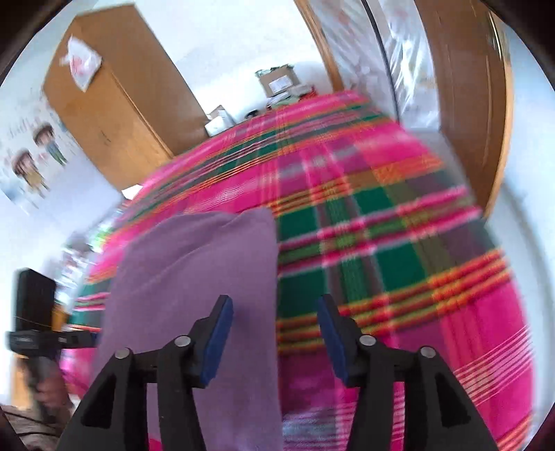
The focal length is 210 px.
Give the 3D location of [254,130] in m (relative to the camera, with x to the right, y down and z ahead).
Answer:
(-0.052, -0.269, 0.454)

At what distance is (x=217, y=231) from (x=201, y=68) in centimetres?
155.3

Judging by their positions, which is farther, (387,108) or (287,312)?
(387,108)

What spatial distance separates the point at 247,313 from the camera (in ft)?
0.430

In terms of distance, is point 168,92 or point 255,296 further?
point 168,92

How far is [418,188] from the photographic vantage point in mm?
173

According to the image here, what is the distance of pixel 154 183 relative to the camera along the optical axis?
1.809ft

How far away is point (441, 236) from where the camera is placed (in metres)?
0.137

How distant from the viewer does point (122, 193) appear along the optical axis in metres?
1.441

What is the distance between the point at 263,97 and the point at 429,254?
1477 millimetres

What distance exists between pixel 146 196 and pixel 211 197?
12.81 inches

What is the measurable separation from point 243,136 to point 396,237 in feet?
1.399

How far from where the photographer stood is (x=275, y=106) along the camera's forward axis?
1.034 m

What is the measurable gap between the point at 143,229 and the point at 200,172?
0.170 metres

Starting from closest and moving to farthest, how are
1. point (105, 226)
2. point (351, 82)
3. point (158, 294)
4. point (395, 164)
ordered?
point (158, 294), point (395, 164), point (105, 226), point (351, 82)

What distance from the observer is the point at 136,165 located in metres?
1.158

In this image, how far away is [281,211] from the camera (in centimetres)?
23.2

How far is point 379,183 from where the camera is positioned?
0.652 ft

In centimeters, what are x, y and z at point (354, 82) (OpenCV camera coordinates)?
(57.8, -118.1, 115.6)

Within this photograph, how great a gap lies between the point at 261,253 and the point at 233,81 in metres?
1.498

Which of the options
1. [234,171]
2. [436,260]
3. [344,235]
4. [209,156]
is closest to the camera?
[436,260]

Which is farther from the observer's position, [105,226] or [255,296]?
[105,226]

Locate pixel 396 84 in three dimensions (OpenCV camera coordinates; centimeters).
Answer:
(90.1, -118.8, 106.8)
